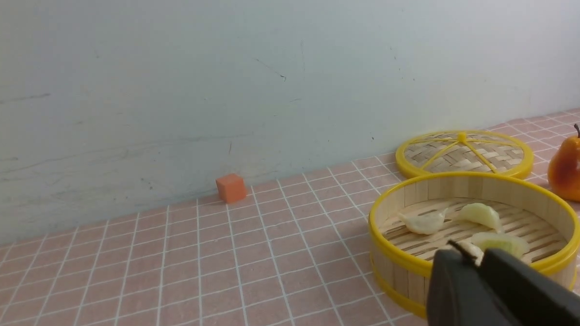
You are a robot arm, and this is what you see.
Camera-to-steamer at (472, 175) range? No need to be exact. It's roughly 22 inches from the lens.
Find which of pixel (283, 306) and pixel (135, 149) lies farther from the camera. Pixel (135, 149) lies farther out.
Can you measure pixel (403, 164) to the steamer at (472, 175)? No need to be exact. About 6 inches apart.
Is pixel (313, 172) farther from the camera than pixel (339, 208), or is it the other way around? Pixel (313, 172) is more distant.
